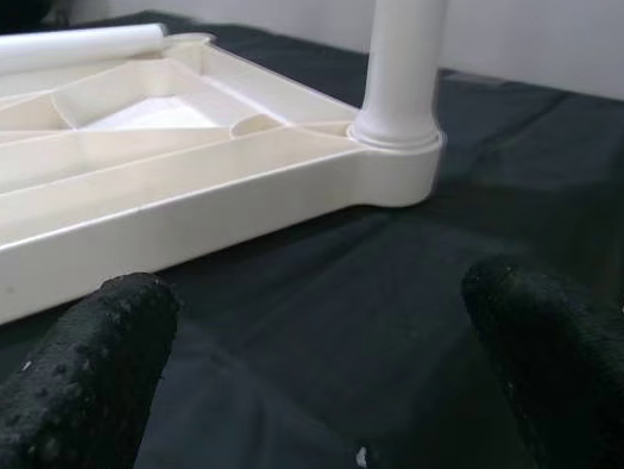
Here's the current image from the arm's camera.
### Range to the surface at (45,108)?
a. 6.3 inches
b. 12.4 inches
b. 12.4 inches

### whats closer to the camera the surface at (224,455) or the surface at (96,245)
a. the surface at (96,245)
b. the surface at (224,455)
b. the surface at (224,455)

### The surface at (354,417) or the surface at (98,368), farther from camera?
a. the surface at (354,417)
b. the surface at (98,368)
a. the surface at (354,417)

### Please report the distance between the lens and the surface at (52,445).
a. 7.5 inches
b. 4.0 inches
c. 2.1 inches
c. 2.1 inches

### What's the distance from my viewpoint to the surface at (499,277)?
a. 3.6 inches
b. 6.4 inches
a. 3.6 inches

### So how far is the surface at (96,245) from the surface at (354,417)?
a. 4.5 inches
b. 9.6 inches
a. 4.5 inches

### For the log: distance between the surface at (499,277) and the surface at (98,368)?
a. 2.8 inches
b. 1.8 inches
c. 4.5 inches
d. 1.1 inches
a. 2.8 inches

